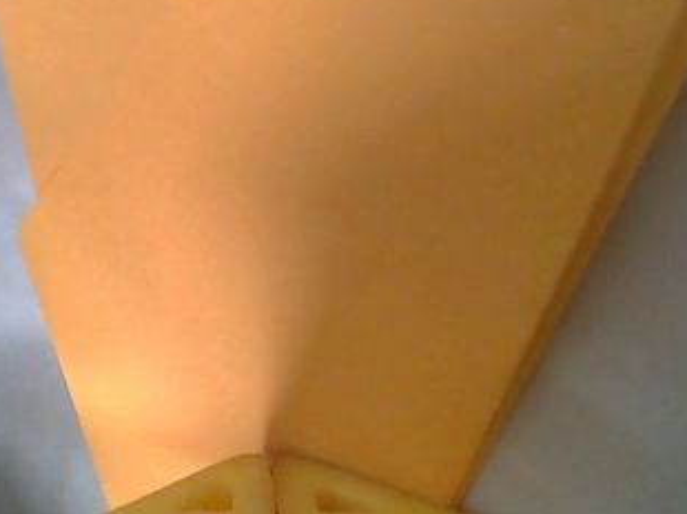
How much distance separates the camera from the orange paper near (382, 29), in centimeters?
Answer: 6.2 centimeters.
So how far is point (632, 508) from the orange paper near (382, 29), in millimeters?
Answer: 40 millimeters.
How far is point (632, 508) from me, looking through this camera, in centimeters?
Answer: 6.9 centimeters.
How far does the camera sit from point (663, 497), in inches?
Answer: 2.6 inches.
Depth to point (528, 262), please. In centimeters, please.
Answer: 6.4 centimeters.
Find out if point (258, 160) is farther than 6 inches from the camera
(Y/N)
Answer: N.
